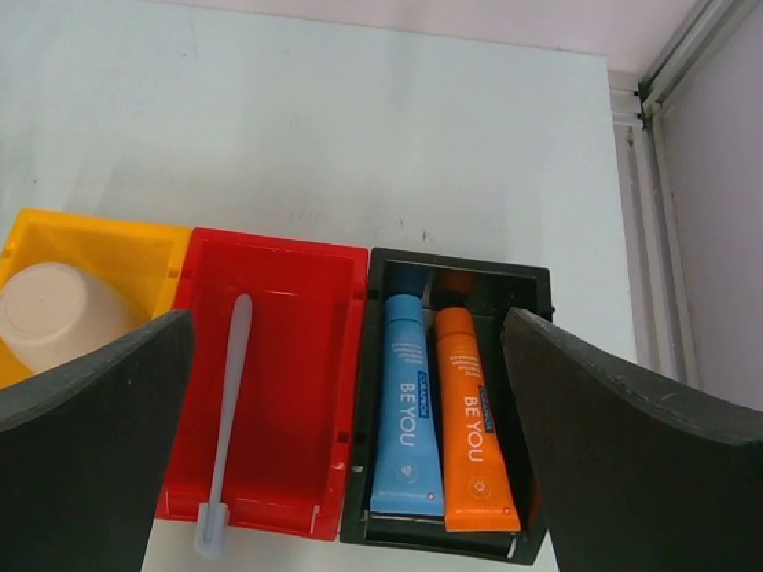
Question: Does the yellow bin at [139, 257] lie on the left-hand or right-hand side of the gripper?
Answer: left

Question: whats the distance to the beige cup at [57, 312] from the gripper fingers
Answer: about 23.0 cm

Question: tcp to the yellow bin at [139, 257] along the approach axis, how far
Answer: about 16.4 cm

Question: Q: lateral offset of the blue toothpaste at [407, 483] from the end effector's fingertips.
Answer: right by 3.6 cm

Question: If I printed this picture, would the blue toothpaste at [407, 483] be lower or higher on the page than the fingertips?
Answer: lower

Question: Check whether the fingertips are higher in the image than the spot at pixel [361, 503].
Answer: yes

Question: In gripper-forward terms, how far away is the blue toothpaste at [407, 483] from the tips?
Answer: about 2.0 cm

